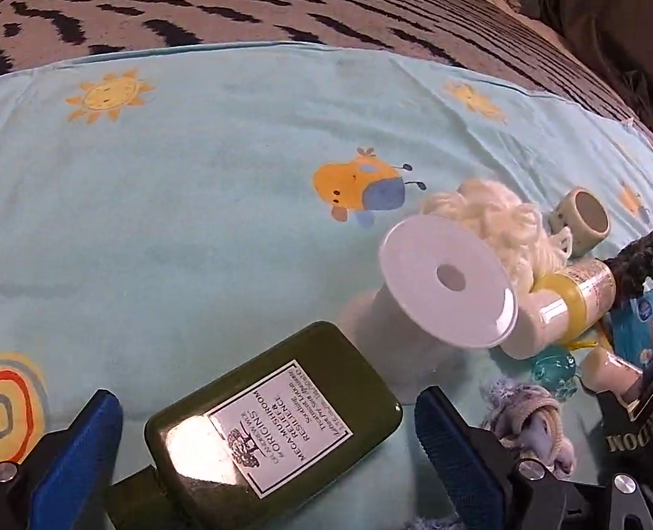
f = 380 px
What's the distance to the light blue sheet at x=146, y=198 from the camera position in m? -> 0.154
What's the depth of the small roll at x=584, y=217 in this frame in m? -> 0.179
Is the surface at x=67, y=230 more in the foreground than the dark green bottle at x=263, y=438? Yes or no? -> No.
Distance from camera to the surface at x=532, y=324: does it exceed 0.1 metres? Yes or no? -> Yes.
